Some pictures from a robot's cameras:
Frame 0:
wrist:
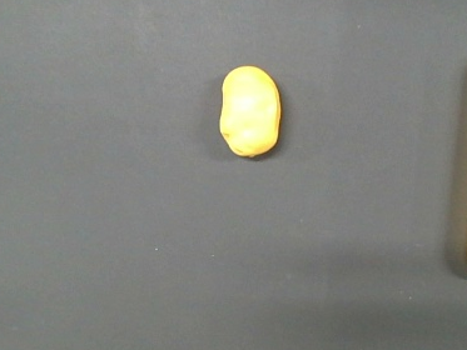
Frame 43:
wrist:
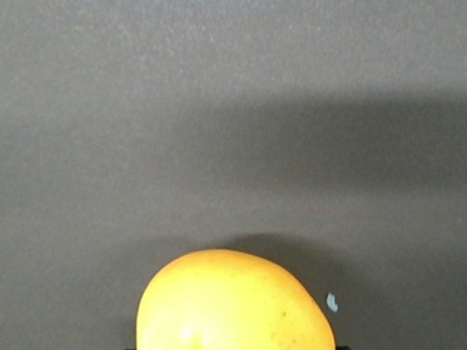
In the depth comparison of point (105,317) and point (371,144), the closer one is point (371,144).
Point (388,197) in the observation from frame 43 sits 0.156 m from the camera.
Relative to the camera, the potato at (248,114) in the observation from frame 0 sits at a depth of 0.516 m.
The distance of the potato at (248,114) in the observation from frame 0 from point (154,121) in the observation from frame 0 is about 0.115 m.
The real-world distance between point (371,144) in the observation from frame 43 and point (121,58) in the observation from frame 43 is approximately 0.083 m.
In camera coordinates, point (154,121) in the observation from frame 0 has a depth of 0.563 m.
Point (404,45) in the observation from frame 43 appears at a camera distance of 0.145 m.
